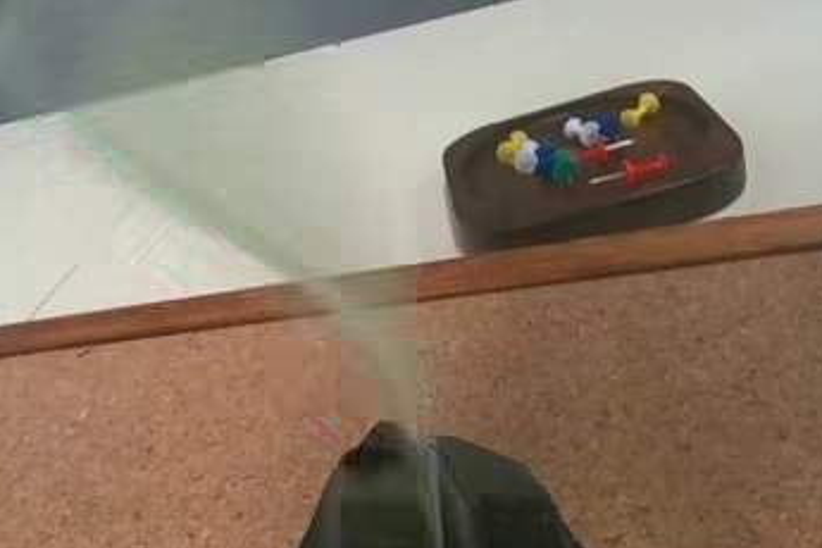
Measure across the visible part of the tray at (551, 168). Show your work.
Actual size ≈ 9.2 cm
Edges: (447, 184), (741, 141)
Size in pixels = sqrt((741 - 447)^2 + (184 - 141)^2) = 297 px
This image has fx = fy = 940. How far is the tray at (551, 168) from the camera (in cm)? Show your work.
Depth = focal length * actual size / size in pixels = 940 * 9.2 / 297 = 29.1 cm
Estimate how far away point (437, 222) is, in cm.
31.5
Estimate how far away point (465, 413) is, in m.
0.212
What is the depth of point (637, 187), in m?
0.275
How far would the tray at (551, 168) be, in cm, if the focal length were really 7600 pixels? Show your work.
Depth = focal length * actual size / size in pixels = 7600 * 9.2 / 297 = 235.4 cm
